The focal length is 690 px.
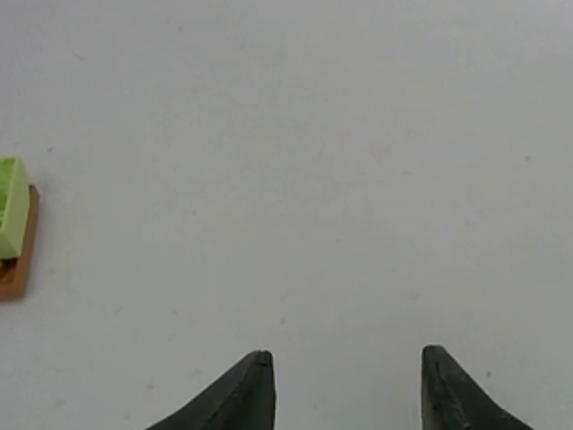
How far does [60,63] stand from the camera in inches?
17.85

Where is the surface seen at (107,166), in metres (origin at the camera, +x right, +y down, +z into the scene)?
(-0.095, -0.025, 0.390)

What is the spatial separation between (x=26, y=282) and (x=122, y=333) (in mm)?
58

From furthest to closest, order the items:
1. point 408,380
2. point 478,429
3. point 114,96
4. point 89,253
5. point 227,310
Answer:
point 114,96, point 89,253, point 227,310, point 408,380, point 478,429

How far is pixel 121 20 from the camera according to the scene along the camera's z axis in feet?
1.57

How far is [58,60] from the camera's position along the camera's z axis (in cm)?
45.5

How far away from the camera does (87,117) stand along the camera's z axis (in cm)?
41.8

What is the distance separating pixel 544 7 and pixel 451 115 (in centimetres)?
13.3

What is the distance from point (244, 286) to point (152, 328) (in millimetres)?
46

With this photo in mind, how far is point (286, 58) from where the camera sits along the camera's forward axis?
1.456 feet

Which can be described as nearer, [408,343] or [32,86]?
[408,343]

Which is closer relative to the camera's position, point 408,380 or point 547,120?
point 408,380

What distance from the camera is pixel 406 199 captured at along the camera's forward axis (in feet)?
1.18

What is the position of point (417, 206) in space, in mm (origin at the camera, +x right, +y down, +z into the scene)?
(68, -4, 355)

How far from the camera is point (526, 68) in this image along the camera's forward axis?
0.42m

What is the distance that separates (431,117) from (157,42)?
184 mm

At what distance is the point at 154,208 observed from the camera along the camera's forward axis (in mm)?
367

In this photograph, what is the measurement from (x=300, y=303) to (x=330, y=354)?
30 millimetres

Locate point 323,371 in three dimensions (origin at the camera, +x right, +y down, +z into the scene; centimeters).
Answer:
(1.6, 6.8, 29.6)

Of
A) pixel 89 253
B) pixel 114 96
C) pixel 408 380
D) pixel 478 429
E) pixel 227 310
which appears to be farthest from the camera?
pixel 114 96

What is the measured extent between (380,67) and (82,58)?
185 millimetres

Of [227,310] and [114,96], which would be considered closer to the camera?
[227,310]

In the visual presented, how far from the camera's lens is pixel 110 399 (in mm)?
296
